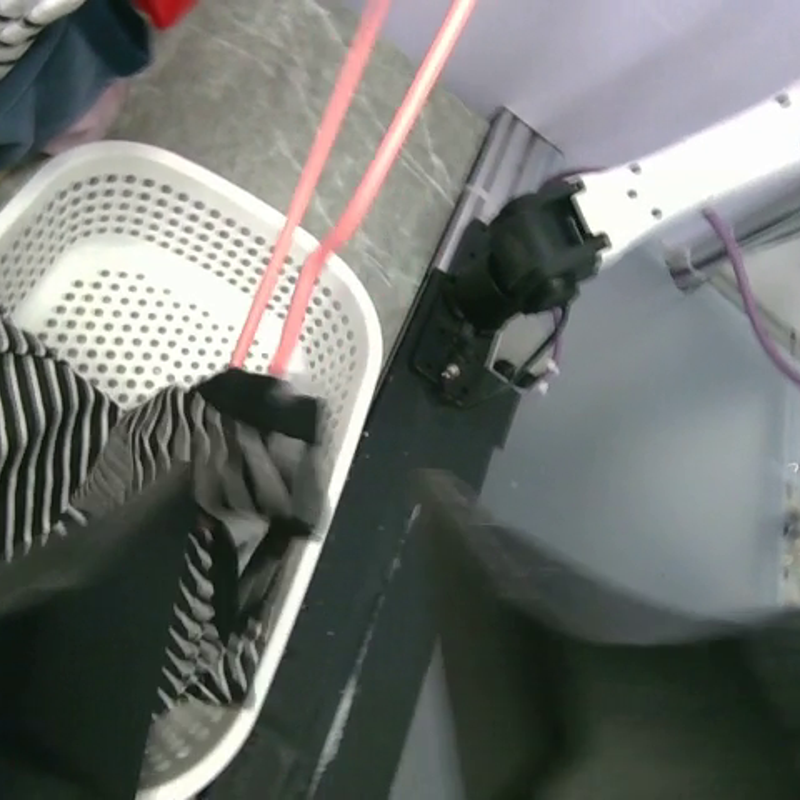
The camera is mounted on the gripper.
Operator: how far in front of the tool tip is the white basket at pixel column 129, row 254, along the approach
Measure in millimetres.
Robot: 302
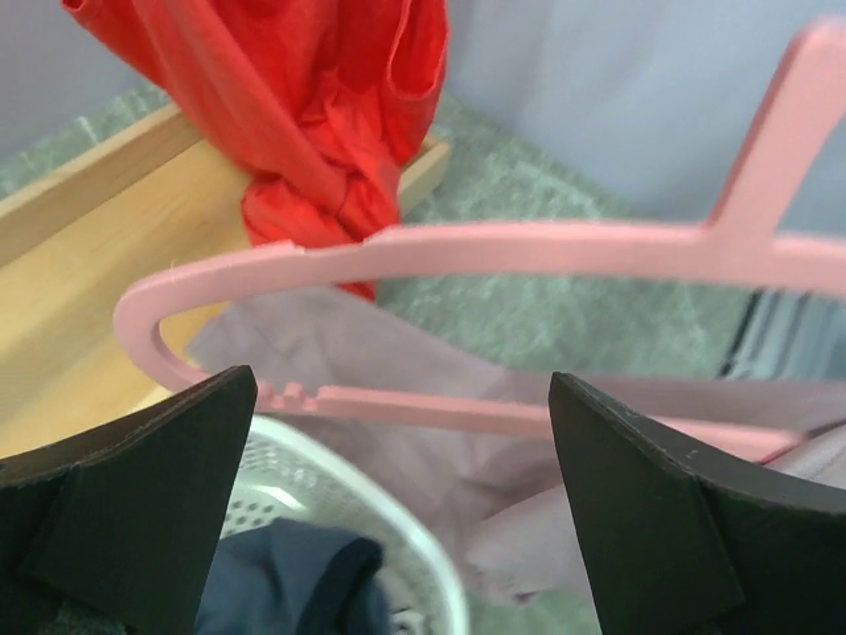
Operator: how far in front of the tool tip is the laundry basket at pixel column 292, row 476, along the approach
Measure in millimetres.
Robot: 71
